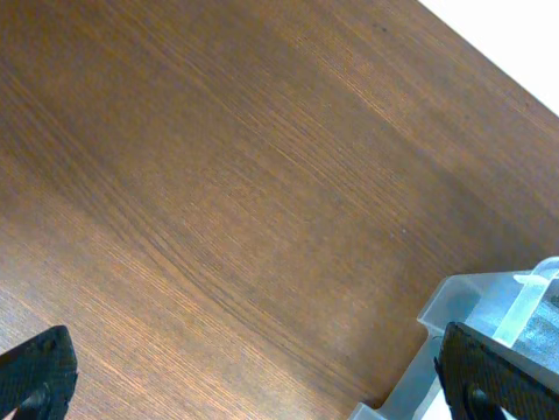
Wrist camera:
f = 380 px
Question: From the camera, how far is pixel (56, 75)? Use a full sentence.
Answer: Measured from the camera, pixel (56, 75) is 37.6 centimeters away.

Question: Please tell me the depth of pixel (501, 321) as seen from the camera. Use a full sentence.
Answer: The camera is separated from pixel (501, 321) by 28.3 centimeters.

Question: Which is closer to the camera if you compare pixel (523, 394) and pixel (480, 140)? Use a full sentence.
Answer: Between pixel (523, 394) and pixel (480, 140), the lens is nearest to pixel (523, 394).

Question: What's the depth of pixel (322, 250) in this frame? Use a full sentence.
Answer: The distance between the lens and pixel (322, 250) is 40.3 centimeters.

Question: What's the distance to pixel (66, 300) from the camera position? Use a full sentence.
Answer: The depth of pixel (66, 300) is 35.3 centimeters.

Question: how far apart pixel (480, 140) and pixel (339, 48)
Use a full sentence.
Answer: Measured in 3D, the distance from pixel (480, 140) to pixel (339, 48) is 19.6 centimeters.

